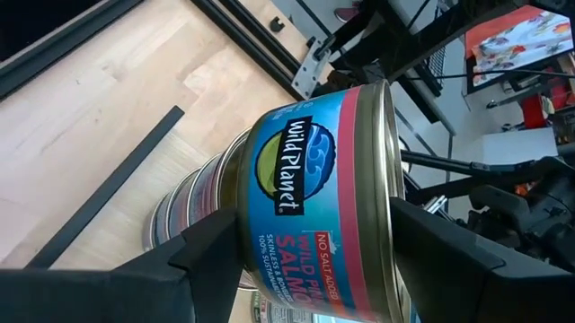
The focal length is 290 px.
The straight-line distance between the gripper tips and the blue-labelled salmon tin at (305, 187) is 1 in.
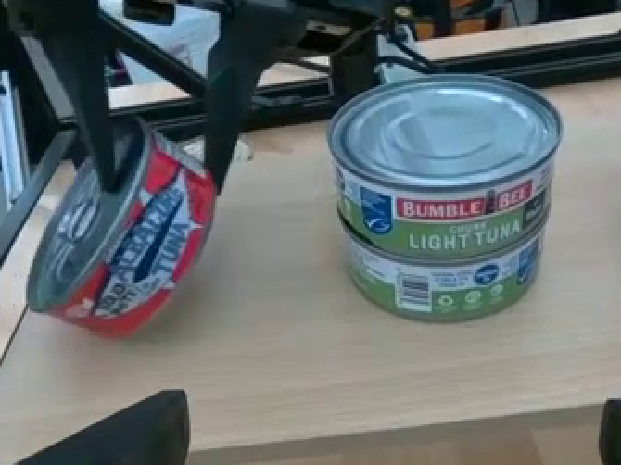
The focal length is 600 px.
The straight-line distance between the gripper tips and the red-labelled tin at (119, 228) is 6 in.
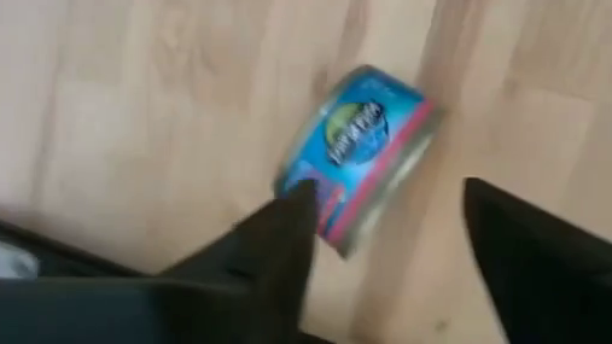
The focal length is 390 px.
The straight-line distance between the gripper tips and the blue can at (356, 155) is 2 in.
